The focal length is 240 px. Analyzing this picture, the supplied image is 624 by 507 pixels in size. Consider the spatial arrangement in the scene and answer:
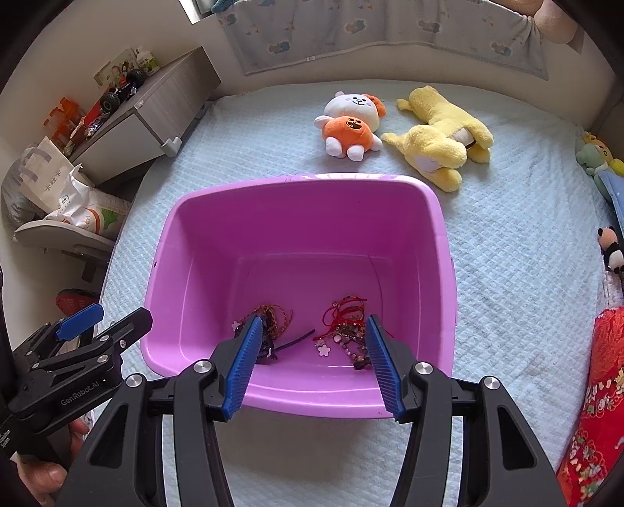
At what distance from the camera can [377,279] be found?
1.322 feet

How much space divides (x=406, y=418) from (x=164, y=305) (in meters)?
0.323

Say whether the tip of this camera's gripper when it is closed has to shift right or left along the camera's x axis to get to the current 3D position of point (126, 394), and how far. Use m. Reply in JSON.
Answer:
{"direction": "left", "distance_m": 0.069}

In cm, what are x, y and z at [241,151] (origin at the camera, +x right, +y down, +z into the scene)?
(-19.6, -31.5, 58.6)

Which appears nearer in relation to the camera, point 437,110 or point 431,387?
point 431,387

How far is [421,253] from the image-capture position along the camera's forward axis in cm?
26.6

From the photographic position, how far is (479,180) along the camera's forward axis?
0.428 meters

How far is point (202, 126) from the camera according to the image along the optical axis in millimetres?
684

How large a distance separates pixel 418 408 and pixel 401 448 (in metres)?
0.353

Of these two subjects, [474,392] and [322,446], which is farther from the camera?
[322,446]

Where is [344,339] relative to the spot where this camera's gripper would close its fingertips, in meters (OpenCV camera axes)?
(0.050, 0.084, 0.250)

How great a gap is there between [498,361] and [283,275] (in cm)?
43.2

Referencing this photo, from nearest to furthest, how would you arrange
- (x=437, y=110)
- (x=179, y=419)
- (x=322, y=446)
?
(x=179, y=419), (x=322, y=446), (x=437, y=110)

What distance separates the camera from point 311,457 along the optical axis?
0.313 meters

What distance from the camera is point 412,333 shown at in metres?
0.276

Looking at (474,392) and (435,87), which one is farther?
(435,87)

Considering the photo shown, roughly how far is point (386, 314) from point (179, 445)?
370mm

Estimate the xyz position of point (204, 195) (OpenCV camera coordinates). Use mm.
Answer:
(-151, -99, 300)

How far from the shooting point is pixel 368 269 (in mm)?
412

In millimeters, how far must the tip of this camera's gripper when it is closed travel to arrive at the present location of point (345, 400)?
112

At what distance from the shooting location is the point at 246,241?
0.416 metres

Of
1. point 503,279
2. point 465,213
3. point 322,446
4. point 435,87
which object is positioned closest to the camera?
point 322,446

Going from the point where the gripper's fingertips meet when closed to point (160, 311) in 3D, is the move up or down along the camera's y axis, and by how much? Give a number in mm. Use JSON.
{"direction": "down", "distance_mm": 25}

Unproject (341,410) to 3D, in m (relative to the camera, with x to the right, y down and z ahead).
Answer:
(0.025, 0.126, 0.183)

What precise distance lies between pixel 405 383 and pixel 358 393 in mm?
167

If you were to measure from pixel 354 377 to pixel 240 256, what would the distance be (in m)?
0.307

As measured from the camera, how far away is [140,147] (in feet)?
1.710
